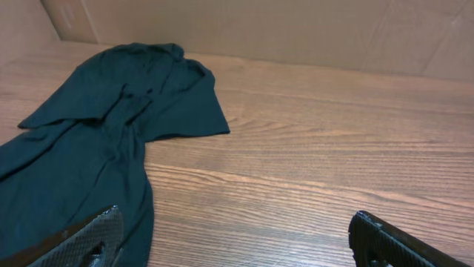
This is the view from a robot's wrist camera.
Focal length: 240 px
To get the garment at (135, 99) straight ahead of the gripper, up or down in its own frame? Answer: down
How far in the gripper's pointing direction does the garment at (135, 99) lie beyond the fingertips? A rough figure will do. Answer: 310 mm
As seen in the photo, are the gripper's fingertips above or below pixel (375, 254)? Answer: above
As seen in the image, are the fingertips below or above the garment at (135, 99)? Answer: below
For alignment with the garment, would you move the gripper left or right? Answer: left
